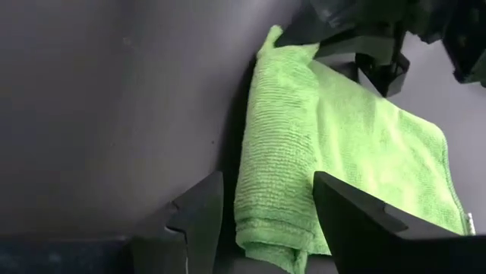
1. From this vantage point, how far off is the thick roll at pixel 274,152? Answer in a sentence.
The photo places the thick roll at pixel 274,152 at a depth of 122 millimetres.
2. Aligning with the thick roll at pixel 274,152. Lateral correction? Vertical correction? Answer in a sentence.
For the TCP to aim directly at the thick roll at pixel 274,152, the required in-plane correction is 5 millimetres right and 6 millimetres up.
